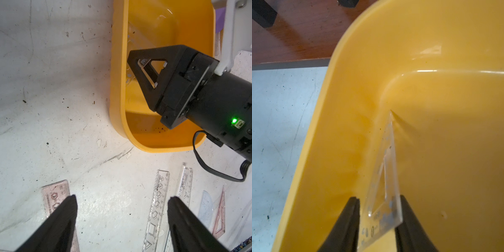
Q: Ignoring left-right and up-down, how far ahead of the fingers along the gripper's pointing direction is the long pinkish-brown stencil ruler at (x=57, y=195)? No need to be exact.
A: 6 cm.
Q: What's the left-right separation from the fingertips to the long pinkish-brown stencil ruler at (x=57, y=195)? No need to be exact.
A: Left by 9 cm.
